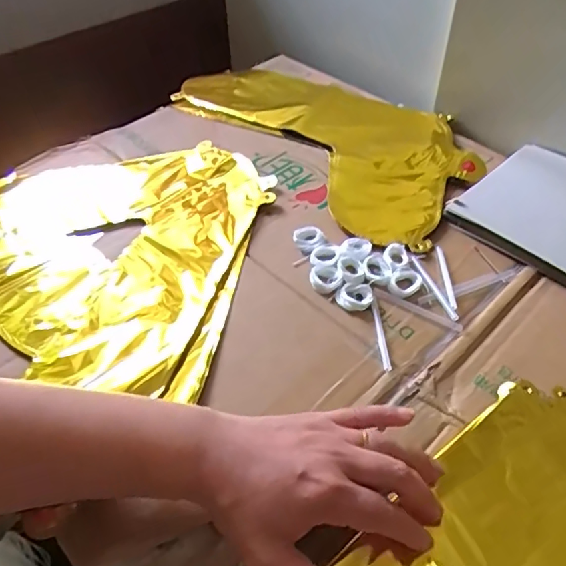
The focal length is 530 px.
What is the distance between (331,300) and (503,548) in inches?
8.79

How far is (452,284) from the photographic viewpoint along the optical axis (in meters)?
0.477

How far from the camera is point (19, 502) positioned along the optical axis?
295mm

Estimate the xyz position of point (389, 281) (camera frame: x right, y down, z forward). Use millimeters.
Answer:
(94, -1, 471)

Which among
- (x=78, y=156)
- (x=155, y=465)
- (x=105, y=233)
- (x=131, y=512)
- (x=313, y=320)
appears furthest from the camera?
(x=78, y=156)

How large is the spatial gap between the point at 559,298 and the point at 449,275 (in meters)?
0.096

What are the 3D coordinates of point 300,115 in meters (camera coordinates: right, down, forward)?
(0.022, -0.213, 0.678)

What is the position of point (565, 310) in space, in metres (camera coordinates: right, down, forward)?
(0.245, 0.023, 0.460)

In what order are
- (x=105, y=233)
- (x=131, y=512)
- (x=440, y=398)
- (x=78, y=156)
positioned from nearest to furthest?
(x=131, y=512)
(x=440, y=398)
(x=105, y=233)
(x=78, y=156)

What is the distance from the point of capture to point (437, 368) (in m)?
0.416

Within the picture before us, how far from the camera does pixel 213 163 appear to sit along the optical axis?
0.602 meters

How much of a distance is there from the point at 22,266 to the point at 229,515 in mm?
328

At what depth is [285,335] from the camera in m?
0.439

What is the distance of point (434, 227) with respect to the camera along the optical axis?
52.9 centimetres

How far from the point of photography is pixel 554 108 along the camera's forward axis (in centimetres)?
68.2

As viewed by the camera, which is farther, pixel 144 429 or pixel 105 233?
pixel 105 233

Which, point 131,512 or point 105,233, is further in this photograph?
point 105,233

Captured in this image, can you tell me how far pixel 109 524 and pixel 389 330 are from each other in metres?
0.252

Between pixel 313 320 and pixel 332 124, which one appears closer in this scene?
pixel 313 320

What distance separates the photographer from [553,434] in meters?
0.369

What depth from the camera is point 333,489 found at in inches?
11.46

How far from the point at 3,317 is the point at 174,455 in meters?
0.244

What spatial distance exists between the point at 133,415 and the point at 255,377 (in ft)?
0.402
